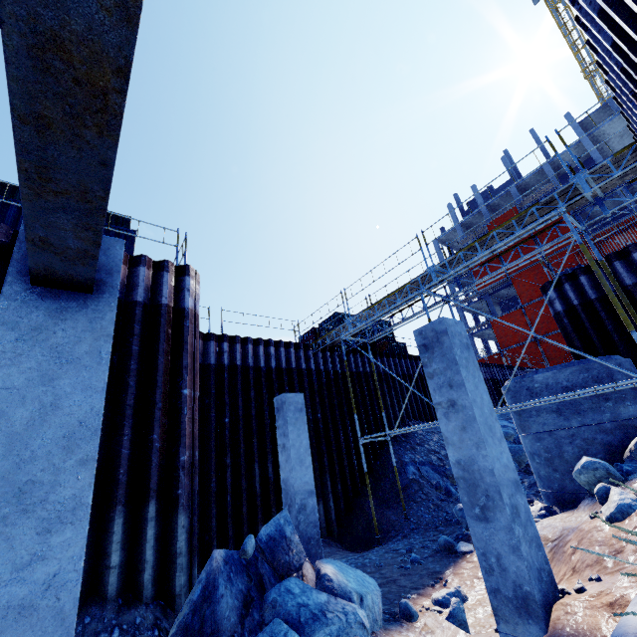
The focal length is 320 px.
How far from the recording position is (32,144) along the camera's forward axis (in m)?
1.26

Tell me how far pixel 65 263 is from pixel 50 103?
1.05 metres

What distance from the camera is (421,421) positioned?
56.3 feet

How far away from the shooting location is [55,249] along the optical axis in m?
1.79

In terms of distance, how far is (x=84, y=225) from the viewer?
5.47 feet

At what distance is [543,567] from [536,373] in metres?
6.45

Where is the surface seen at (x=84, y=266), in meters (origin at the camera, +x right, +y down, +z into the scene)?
(-1.44, -0.32, 1.96)

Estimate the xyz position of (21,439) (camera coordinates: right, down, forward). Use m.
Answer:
(-1.62, 0.66, 1.74)

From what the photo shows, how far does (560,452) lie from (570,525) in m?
3.00

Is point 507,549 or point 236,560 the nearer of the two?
point 507,549

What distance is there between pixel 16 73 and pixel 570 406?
11.1 meters

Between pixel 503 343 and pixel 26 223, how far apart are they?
43.1 metres

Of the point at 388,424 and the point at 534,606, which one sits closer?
the point at 534,606

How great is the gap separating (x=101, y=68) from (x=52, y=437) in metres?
1.87

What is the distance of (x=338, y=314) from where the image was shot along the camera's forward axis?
2462 cm

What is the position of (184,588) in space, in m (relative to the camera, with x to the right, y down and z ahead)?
(-2.32, 4.68, 5.52)

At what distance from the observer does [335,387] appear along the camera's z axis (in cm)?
1475

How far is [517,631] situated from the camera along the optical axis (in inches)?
148

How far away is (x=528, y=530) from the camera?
4.09m

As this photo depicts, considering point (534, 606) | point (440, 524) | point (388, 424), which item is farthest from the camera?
point (388, 424)

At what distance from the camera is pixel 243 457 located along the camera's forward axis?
35.7 feet

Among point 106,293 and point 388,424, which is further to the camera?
point 388,424

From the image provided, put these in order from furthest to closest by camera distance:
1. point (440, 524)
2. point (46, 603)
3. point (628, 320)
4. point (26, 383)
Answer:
1. point (440, 524)
2. point (628, 320)
3. point (26, 383)
4. point (46, 603)
